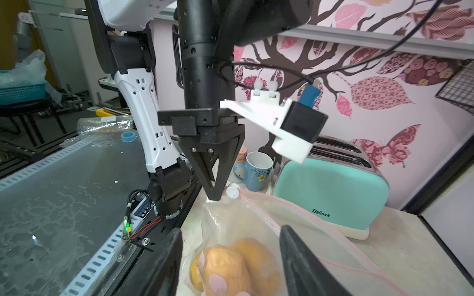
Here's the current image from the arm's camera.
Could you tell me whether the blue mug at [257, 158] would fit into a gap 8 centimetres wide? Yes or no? No
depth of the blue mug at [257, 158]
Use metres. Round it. 0.54 metres
